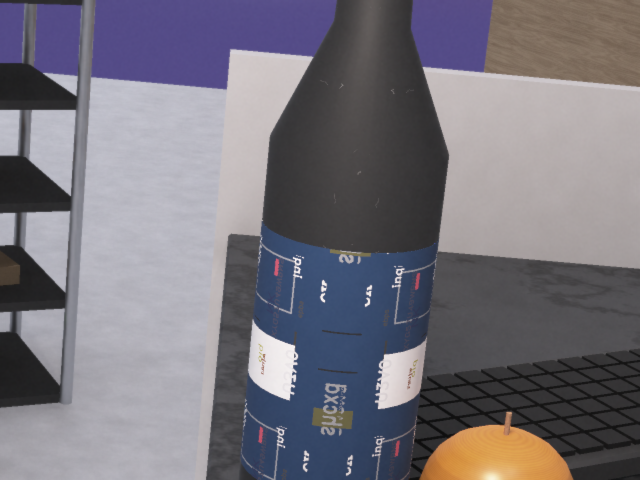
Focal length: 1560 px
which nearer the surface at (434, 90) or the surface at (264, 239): surface at (264, 239)
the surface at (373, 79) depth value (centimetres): 63
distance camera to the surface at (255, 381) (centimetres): 67
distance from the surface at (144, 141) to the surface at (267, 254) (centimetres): 369
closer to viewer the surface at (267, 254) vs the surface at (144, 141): surface at (267, 254)
